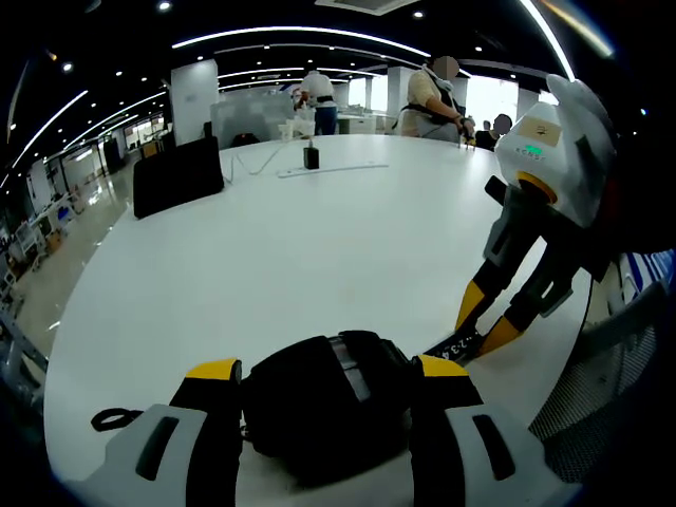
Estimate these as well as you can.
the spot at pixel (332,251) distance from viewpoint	273 mm
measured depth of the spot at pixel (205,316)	191 mm
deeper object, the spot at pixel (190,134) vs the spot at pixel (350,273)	the spot at pixel (190,134)
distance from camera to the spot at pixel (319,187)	440 mm
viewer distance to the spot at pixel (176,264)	250 mm
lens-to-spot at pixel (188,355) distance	156 mm
